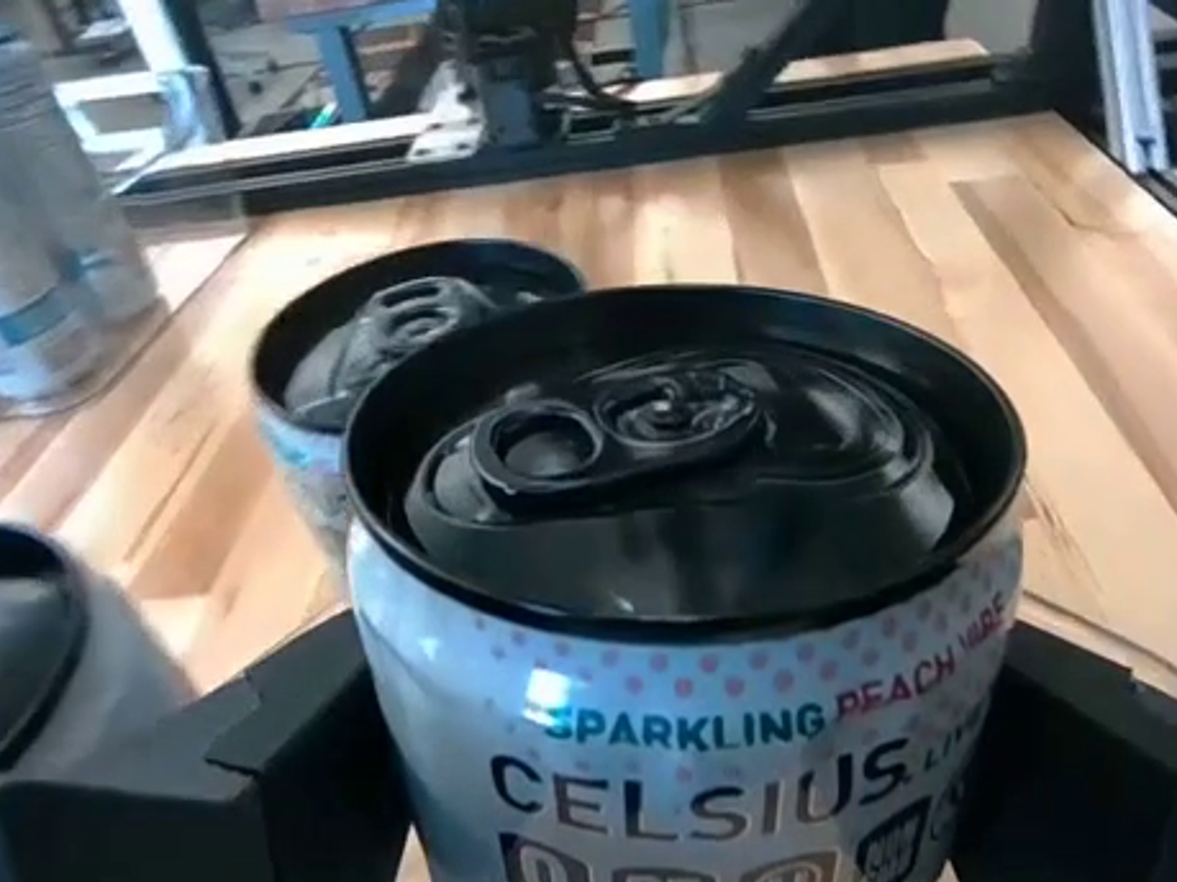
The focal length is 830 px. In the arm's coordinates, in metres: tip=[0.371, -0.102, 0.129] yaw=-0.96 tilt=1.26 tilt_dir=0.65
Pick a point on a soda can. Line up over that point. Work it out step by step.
Soda can: at (683, 488)
Going straight down, the gripper lands at: (674, 613)
Error right in the picture ~ 0.002 m
Error up in the picture ~ -0.018 m (as if seen from straight overhead; perspective puts the point's pixel above the landing spot)
Picture right, in the arm's axes = (cos(yaw), sin(yaw)) = (cos(-0.96), sin(-0.96)) = (0.574, -0.819)
Picture up, in the arm's axes = (-sin(yaw), cos(yaw)) = (0.819, 0.574)
Move = error right * picture right + error up * picture up = 0.002 * (0.574, -0.819) + (-0.018) * (0.819, 0.574) = (-0.014, -0.012) m
Target = tip + move = (0.371, -0.102) + (-0.014, -0.012) = (0.357, -0.114) m
Distance to move = sqrt((-0.014)**2 + (-0.012)**2) = 0.018 m
Lined up already (within 0.02 m)? 0.018 < 0.02, so yes
